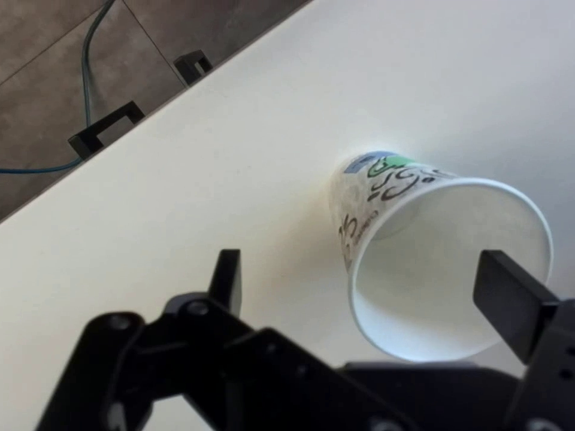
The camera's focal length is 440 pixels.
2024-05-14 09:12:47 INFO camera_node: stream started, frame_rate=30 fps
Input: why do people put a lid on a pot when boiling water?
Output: it keeps the heat in so the water boils faster.
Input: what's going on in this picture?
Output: a black gripper is reaching around an empty paper cup on a white table, with a tiled floor and a cable visible past the edge.
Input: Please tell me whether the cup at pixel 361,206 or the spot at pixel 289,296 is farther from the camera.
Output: the spot at pixel 289,296
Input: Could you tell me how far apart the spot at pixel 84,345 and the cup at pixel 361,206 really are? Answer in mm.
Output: roughly 142mm
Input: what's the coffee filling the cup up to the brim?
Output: there's none, the cup is empty
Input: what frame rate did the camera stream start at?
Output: 30 fps
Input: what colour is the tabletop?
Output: white
